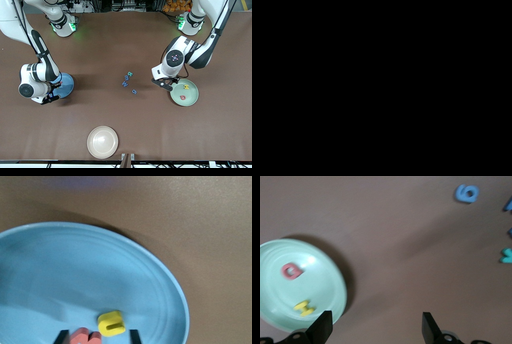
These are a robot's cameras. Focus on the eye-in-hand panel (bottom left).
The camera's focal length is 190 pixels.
The blue plate at (27,277) is located 80 millimetres from the end effector's fingertips.
In the end effector frame, the vertical misalignment between the approach axis and the red-pink letter at (86,339) is 14 millimetres down.
The forward offset of the small yellow letter at (111,324) from the gripper's fingertips along the gripper's pointing direction is 8 millimetres.
